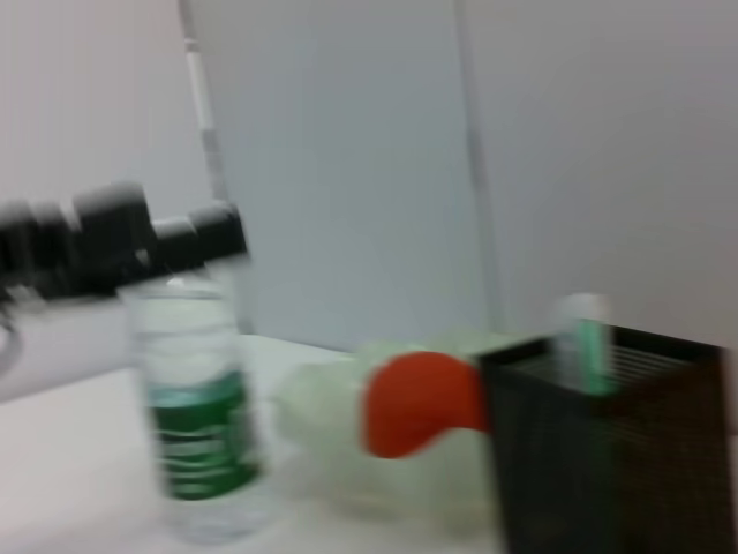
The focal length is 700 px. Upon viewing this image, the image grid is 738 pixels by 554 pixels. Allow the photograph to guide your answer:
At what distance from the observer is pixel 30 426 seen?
0.649m

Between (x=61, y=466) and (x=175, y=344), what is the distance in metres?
0.237

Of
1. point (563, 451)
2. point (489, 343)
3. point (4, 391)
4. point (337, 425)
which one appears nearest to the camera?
point (563, 451)

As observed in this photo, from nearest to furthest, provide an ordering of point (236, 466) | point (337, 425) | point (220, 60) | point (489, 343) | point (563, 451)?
point (563, 451) < point (236, 466) < point (337, 425) < point (489, 343) < point (220, 60)

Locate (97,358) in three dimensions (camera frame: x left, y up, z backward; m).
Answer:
(0.309, -0.088, -0.779)

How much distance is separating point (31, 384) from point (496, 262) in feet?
1.660

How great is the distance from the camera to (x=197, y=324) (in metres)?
0.378

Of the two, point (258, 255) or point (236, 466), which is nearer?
point (236, 466)

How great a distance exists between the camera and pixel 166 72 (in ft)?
2.606

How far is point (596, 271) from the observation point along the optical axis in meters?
0.517

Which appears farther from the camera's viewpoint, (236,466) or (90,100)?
(90,100)

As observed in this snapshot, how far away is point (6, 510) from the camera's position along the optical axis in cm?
47.5

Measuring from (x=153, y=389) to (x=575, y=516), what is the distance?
232 millimetres

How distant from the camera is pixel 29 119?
0.718 meters

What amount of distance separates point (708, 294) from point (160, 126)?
0.598 m

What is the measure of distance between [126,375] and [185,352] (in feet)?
1.481

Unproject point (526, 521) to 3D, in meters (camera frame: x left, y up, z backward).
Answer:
(-0.064, -0.104, -0.301)

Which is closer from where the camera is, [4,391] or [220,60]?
[4,391]

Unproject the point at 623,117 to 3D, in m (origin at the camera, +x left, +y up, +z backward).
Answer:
(-0.166, 0.109, -0.474)

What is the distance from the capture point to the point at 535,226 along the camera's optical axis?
1.799 ft

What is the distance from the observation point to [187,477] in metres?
0.388

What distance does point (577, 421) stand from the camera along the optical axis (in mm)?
262

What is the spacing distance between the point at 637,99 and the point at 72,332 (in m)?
0.608
